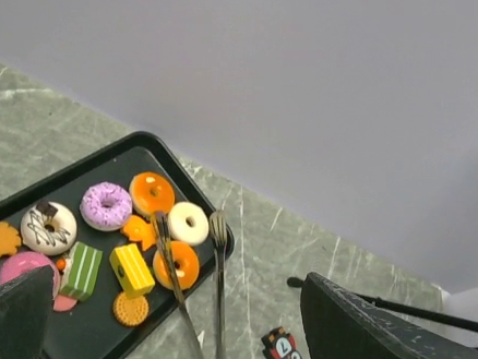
> To place a caption next to the white donut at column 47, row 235 outside the gap between the white donut and the gripper, should it sit to the right or left of the white donut?
Left.
> Measuring the white donut's sideways offset from the gripper along the camera's left-to-right axis, is it negative or positive?
Negative.
